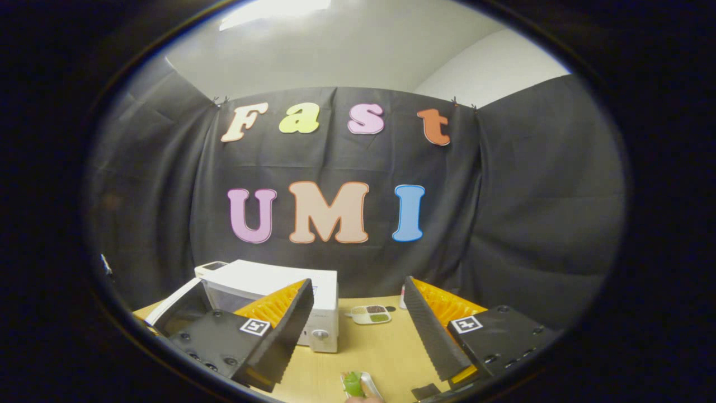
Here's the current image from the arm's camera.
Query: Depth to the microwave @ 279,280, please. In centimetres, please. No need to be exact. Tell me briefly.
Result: Somewhere near 50 cm.
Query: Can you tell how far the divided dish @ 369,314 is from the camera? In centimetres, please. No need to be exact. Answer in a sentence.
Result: The divided dish @ 369,314 sits about 67 cm away.
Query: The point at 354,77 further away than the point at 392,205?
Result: yes
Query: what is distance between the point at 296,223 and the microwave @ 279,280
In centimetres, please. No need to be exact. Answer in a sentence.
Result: The distance is about 36 cm.
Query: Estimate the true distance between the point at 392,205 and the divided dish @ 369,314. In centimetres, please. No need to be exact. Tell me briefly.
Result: Best guess: 61 cm.
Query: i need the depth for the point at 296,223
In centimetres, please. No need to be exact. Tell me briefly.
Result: 81 cm or so.
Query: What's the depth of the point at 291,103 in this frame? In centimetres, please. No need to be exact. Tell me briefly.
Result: Somewhere near 80 cm.
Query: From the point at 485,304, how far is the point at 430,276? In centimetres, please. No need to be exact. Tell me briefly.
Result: Approximately 41 cm.
